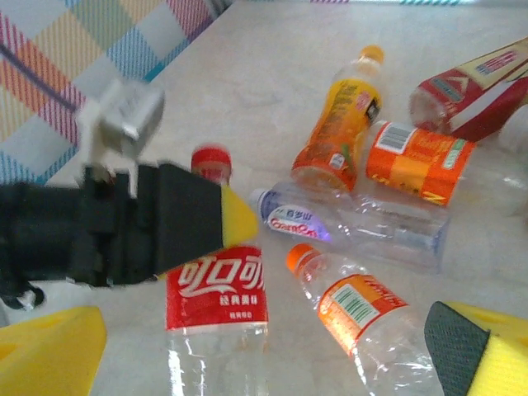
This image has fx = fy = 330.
The barcode label at column 358, row 308 lies ahead of the gripper tips, along the gripper axis, by 9 centimeters.
The orange cap at column 301, row 253 is located 20 centimeters from the end effector's fingertips.
To grasp the barcode label at column 358, row 308, the jaws have to slide right.
